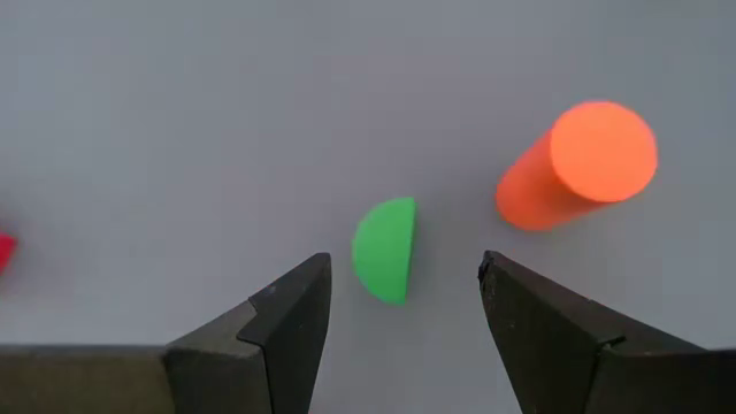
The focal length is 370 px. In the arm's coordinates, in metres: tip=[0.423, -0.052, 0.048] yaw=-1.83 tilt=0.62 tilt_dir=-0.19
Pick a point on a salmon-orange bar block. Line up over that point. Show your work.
Salmon-orange bar block: at (587, 167)
Going straight down, the gripper lands at: (403, 282)
Offset right in the image ≈ 0.049 m
Offset up in the image ≈ 0.027 m
Image right, in the arm's axes = (cos(yaw), sin(yaw)) = (cos(-1.83), sin(-1.83)) = (-0.256, -0.967)
Image up, in the arm's axes = (-sin(yaw), cos(yaw)) = (0.967, -0.256)
Move = offset right · image right + offset up · image up = 0.049 · (-0.256, -0.967) + 0.027 · (0.967, -0.256) = (0.014, -0.054) m
New position = tip + move = (0.423, -0.052) + (0.014, -0.054) = (0.437, -0.106) m
Length of the move = √(0.014² + (-0.054)²) = 0.056 m
Lined up to begin with (within 0.02 m)? 0.056 ≥ 0.02, so no
